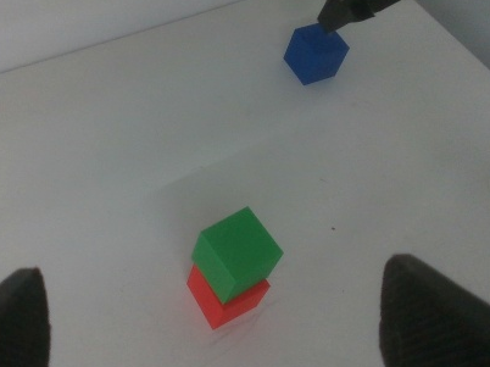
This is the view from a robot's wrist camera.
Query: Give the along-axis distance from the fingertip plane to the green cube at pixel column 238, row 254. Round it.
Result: ~10 in
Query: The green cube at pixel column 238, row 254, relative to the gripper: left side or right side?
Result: Right
